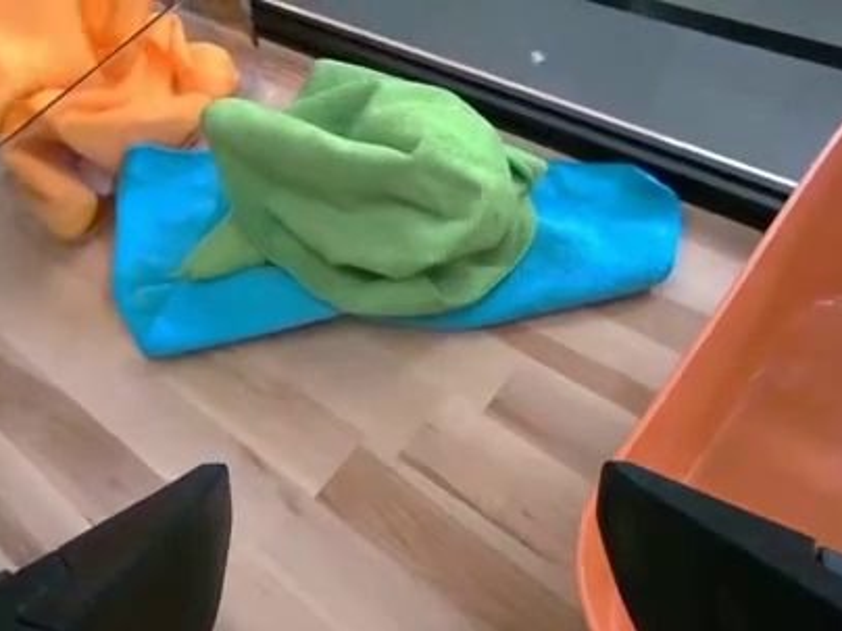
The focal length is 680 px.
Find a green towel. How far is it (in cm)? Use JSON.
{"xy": [378, 184], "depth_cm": 35.4}
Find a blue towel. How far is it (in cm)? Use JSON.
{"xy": [601, 257], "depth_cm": 38.7}
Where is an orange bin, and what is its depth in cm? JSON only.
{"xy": [832, 415], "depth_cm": 32.8}
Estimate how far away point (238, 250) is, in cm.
42.0
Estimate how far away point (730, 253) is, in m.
0.388
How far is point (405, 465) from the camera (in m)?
0.364
